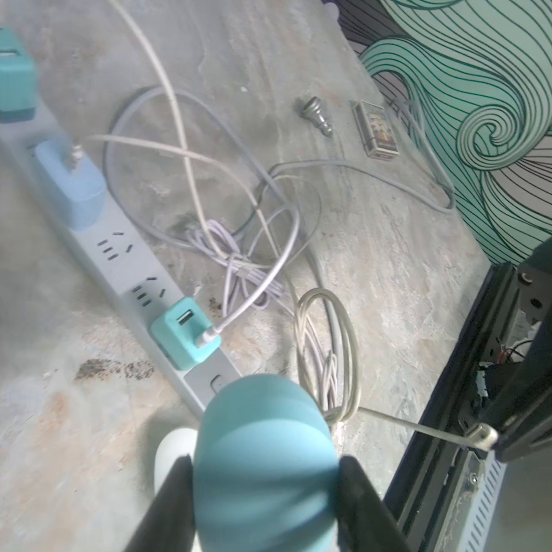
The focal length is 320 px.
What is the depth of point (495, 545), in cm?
38.9
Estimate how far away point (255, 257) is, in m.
0.35
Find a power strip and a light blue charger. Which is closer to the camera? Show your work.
Power strip: at (109, 248), depth: about 24.7 cm
Light blue charger: at (265, 472), depth: about 8.0 cm
Comparison: 8.0 < 24.7
Closer: light blue charger
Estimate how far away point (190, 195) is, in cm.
33.0
